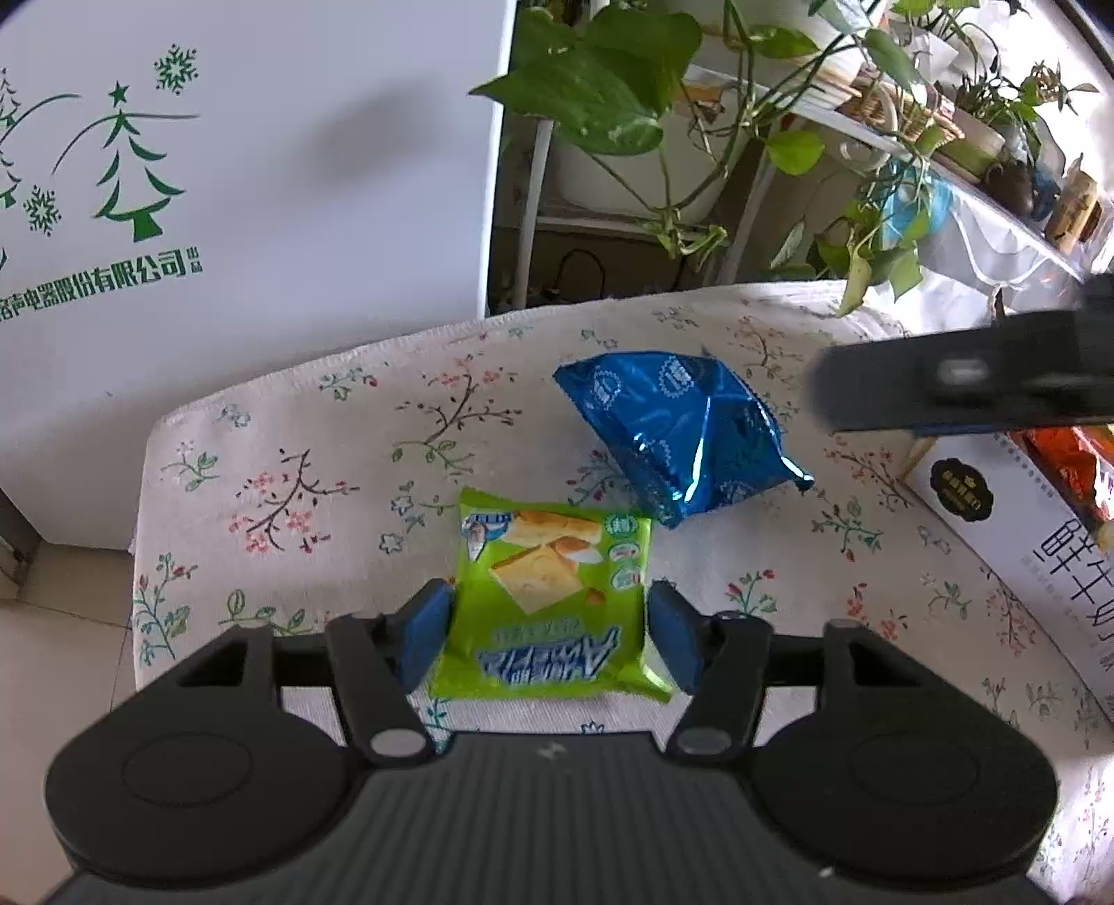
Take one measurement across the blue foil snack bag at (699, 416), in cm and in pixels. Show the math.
Actual size ≈ 5.6 cm
Opposite edges: (620, 470), (746, 385)
Size in the image = sqrt((746 - 620)^2 + (470 - 385)^2) = 152 px
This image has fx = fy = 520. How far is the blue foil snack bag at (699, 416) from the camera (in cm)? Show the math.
Depth = focal length * actual size / size in the image = 520 * 5.6 / 152 = 19.2 cm
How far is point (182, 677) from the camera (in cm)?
6.5
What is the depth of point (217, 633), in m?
0.146
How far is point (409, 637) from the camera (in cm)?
10.1
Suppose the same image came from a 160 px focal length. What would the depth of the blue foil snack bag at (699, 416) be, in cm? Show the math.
Depth = focal length * actual size / size in the image = 160 * 5.6 / 152 = 5.9 cm
